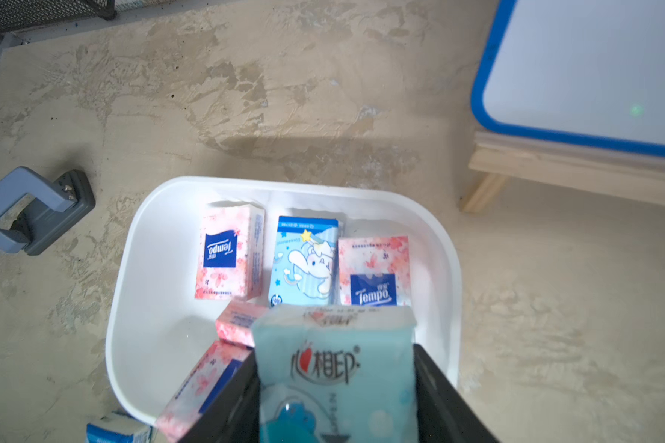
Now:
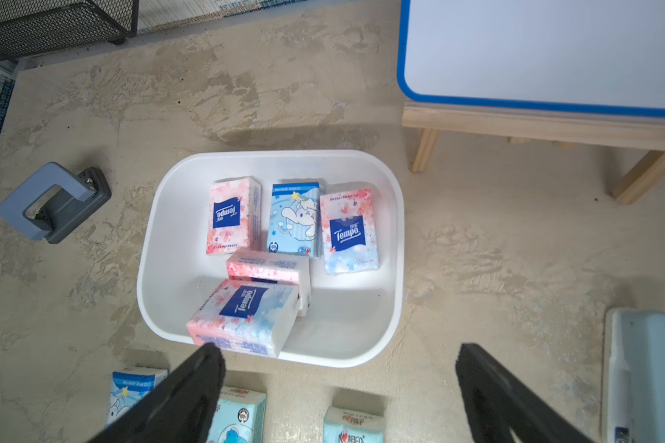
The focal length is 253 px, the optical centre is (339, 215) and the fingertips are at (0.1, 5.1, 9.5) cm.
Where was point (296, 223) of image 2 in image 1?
[307, 273]
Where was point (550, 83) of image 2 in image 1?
out of view
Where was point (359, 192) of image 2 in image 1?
[392, 241]
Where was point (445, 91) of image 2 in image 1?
[546, 121]
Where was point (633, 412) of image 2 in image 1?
out of view
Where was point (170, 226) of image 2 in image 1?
[151, 259]
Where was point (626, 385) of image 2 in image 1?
out of view
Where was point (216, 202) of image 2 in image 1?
[208, 234]
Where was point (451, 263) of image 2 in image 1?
[509, 341]
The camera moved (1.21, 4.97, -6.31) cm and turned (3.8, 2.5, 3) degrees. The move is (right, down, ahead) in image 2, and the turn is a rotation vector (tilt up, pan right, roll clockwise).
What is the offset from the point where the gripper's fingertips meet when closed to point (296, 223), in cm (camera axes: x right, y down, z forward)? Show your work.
Same point in image 1: (307, 273)
Lens distortion: small
Without the rotation = (307, 273) rotated by (-3.8, -2.5, -3) degrees = (299, 293)
Parallax in y = 293 - 223 = 70 px
Pixels from centre = 293 - 215 = 78 px
Depth = (focal length · move down - pixels from centre · move ahead) / parallax = (253 · 4.97 - 78 · (-6.31)) / 70 = (1257.41 - (-492.18)) / 70 = 1749.59 / 70 = 25.0 cm
Right of the camera = (x - centre x) · depth / focal length = (296 - 339) · 25.0 / 253 = -4.2 cm
Down from the camera = (y - centre y) · depth / focal length = (223 - 215) · 25.0 / 253 = 0.8 cm
From the fingertips = (right, down, depth) - fingertips = (-4.2, 0.8, 25.0) - (0.1, 5.1, 9.5) = (-4.3, -4.3, 15.5) cm
Would closing now pinch that exact spot? no
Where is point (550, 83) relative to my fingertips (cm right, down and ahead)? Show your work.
Same point in image 1: out of view, so can't triangulate
Depth by eye ≈ 16.7 cm
Right of the camera ≈ 13.9 cm
Down from the camera ≈ -8.2 cm
From the fingertips = (right, down, depth) - fingertips = (13.9, -8.2, 16.7) - (0.1, 5.1, 9.5) = (13.8, -13.3, 7.2) cm
Would closing now pinch that exact spot? no
